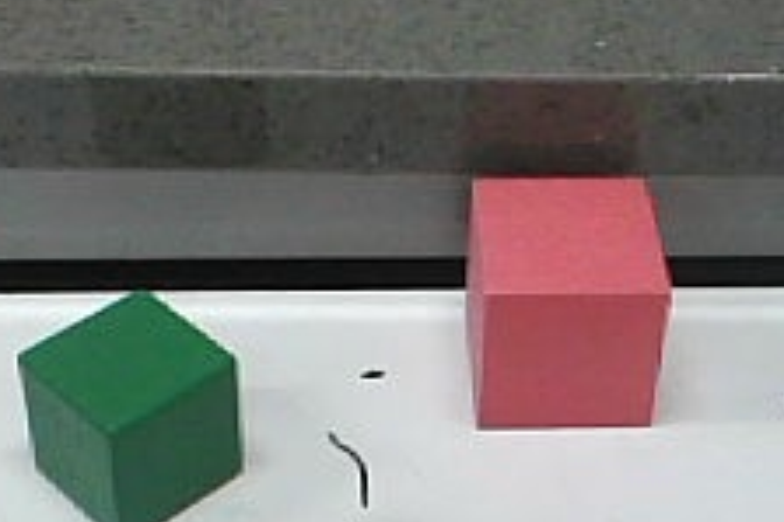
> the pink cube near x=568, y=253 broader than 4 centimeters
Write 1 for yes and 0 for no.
1
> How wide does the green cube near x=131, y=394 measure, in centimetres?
approx. 7.0 centimeters
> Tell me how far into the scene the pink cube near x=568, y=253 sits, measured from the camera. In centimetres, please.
approx. 55.2 centimeters
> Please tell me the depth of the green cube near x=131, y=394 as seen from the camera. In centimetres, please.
approx. 51.0 centimeters
